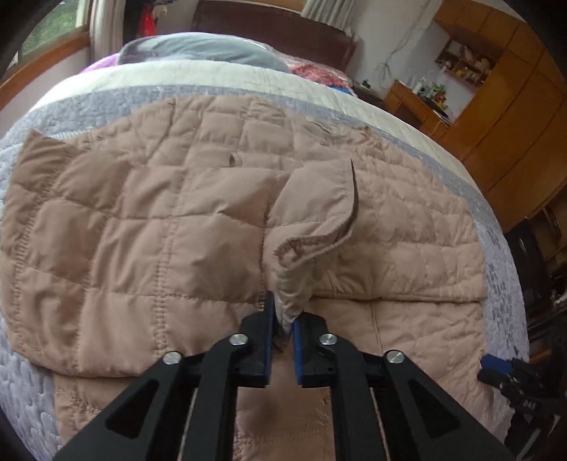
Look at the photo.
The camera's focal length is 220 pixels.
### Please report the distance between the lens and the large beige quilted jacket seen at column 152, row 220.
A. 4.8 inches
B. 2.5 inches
A

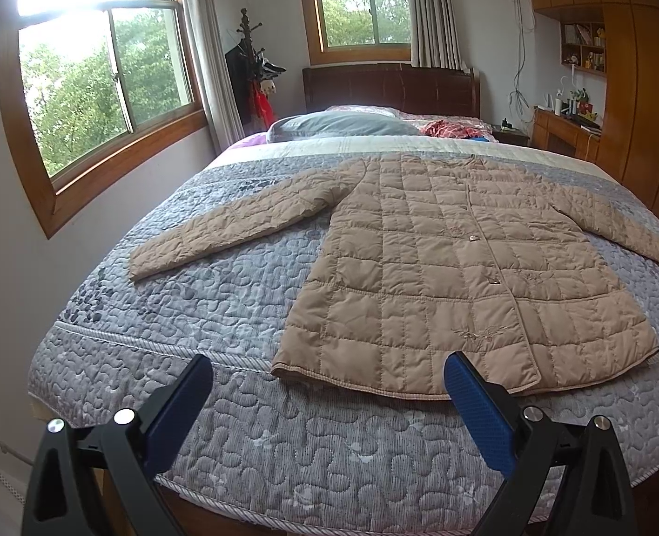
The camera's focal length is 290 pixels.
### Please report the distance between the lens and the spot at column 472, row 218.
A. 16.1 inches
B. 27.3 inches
A

